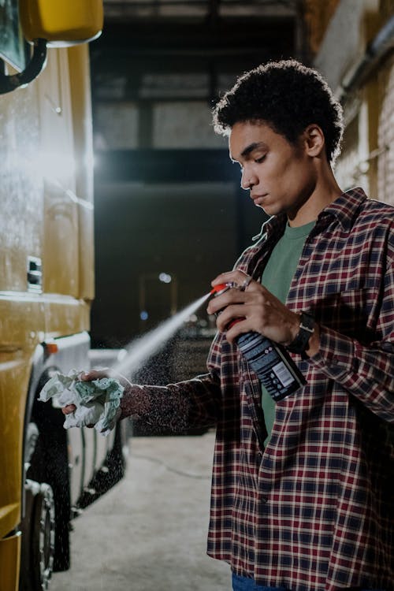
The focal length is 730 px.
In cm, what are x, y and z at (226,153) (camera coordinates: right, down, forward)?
(53, -256, 1316)

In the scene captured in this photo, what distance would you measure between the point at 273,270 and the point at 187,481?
5.43 m

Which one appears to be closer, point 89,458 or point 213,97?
point 89,458

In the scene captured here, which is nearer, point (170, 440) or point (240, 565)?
point (240, 565)

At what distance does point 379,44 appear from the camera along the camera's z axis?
7336mm

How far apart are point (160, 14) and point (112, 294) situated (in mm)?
9452

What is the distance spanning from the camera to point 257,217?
17.1m

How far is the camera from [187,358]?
37.8ft

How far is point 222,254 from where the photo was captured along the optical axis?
22.4m

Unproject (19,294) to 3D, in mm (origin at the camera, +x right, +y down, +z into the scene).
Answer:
(-678, -5, 2789)

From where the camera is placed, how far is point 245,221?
16.9 metres

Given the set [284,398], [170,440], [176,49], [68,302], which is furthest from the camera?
[176,49]

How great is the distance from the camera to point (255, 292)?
1.57 m

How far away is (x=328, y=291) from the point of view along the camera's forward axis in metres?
1.76

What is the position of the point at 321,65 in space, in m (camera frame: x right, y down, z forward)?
(1.93, -3.57, 11.32)

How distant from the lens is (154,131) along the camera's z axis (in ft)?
50.3

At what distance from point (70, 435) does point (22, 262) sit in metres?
1.35

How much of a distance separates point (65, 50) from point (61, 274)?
4.52 feet

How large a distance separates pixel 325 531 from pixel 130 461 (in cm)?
668

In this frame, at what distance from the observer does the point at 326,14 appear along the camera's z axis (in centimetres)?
1173

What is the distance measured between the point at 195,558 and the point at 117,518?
1.08 meters

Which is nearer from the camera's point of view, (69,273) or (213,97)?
(69,273)

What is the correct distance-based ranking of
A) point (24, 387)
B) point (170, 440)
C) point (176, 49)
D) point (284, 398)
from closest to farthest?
point (284, 398)
point (24, 387)
point (170, 440)
point (176, 49)
